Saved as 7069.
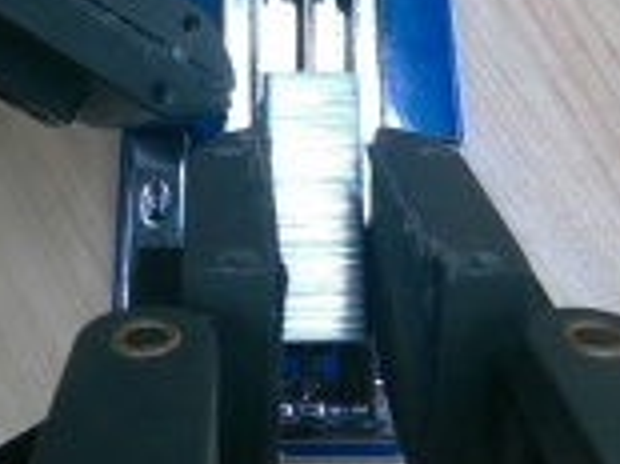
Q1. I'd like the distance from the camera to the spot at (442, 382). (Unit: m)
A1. About 0.076 metres

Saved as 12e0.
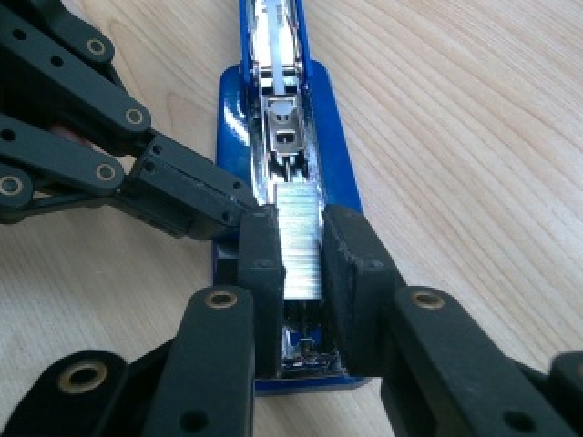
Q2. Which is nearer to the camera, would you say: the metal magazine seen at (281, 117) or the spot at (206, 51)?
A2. The metal magazine seen at (281, 117)

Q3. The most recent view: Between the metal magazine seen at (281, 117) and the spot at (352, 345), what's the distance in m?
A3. About 0.086 metres

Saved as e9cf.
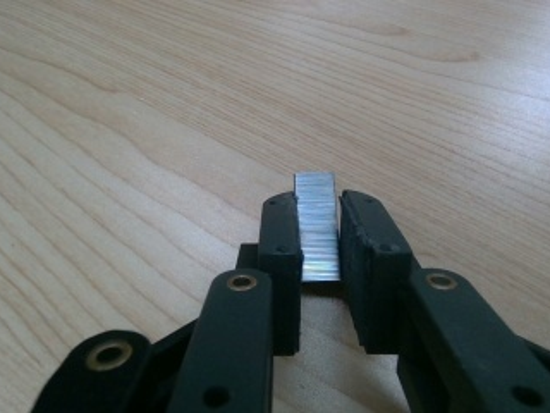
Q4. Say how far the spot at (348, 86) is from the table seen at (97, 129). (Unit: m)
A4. About 0.100 metres

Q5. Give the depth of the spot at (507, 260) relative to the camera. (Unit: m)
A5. About 0.107 metres

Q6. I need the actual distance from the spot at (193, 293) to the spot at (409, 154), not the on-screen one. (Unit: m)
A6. About 0.086 metres

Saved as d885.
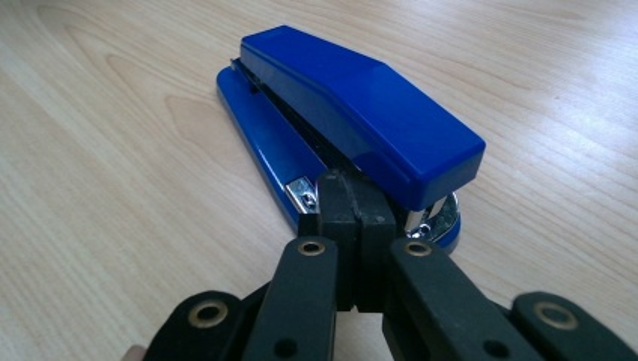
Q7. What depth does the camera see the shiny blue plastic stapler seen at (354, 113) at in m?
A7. About 0.090 metres

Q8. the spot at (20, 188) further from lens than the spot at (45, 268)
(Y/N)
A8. Y

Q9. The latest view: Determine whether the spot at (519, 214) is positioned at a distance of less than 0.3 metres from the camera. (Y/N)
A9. Y

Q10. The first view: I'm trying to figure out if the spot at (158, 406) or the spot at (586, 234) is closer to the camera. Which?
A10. The spot at (158, 406)

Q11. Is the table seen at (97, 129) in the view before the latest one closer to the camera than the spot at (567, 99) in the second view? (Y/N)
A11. Y

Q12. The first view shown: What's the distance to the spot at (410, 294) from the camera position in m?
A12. About 0.080 metres

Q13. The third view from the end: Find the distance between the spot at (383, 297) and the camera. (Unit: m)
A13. About 0.074 metres

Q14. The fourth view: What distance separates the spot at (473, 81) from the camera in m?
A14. About 0.180 metres

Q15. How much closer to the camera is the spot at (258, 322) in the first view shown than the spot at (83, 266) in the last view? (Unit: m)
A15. 0.048 metres

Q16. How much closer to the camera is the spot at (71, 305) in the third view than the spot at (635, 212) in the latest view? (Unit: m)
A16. 0.022 metres

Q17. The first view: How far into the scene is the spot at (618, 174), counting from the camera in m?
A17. About 0.159 metres

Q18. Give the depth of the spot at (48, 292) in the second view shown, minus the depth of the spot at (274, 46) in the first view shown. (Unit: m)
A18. 0.023 metres

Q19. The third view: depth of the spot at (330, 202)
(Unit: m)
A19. About 0.097 metres

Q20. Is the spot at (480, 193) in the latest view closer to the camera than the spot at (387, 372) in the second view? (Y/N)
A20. N

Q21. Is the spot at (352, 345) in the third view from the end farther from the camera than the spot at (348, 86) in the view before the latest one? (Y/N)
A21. N

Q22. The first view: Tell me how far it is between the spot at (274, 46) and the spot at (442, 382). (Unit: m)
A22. About 0.060 metres

